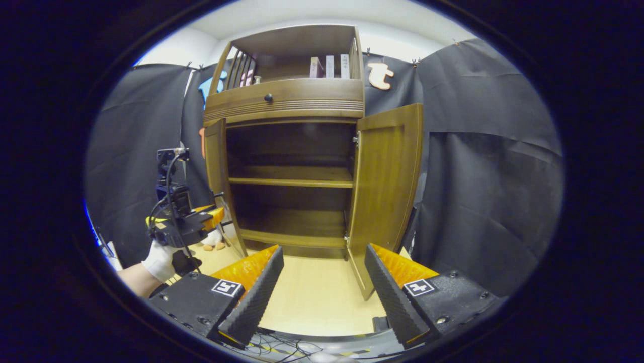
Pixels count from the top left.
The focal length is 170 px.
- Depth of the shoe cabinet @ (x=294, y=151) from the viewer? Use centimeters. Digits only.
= 69.1
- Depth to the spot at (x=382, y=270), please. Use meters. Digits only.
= 0.095
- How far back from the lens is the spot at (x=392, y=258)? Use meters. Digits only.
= 0.110
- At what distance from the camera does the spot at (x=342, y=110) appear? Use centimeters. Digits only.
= 37.1
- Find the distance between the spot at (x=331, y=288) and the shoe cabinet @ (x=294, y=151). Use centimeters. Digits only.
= 62.1
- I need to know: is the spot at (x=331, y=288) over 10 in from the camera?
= Yes.
